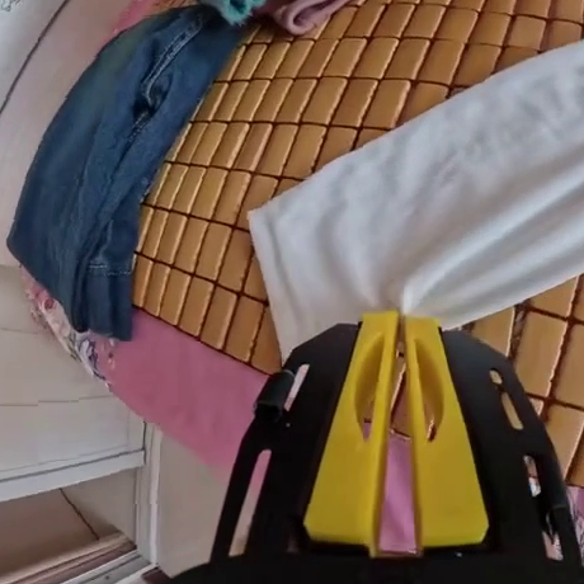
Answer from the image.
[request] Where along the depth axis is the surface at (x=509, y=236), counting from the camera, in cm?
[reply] Around 16.2 cm
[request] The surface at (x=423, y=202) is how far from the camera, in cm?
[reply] Around 19.6 cm
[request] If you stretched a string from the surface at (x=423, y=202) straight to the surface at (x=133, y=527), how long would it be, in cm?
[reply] Around 155.7 cm
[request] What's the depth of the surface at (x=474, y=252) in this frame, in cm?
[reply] Around 17.3 cm
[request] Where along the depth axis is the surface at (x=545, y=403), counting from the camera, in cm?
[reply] Around 14.4 cm
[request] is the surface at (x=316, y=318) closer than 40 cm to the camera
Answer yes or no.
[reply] Yes
